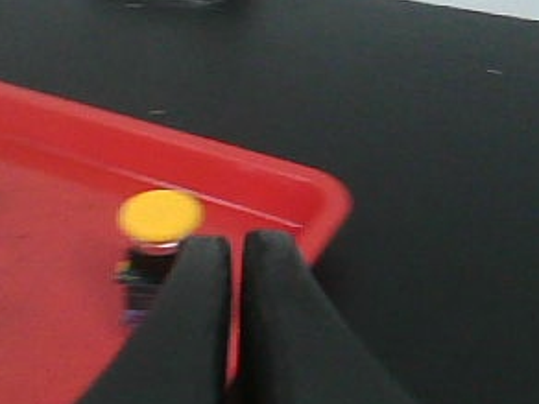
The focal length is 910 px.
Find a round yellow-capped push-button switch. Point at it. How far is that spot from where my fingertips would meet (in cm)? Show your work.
Where the fingertips would meet: pixel (235, 301), depth: about 12.0 cm
Round yellow-capped push-button switch: pixel (155, 214), depth: about 44.6 cm
Ahead = object depth - fingertip depth = 44.6 - 12.0 = 32.6 cm
Right of the fingertips: about -3.8 cm
Down from the fingertips: about 3.9 cm
Distance = sqrt(ahead^2 + right^2 + down^2) = sqrt(32.6^2 + (-3.8)^2 + 3.9^2) = 33.1 cm
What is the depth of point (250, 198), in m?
0.577
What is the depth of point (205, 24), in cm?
85.0
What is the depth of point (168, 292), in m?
0.097
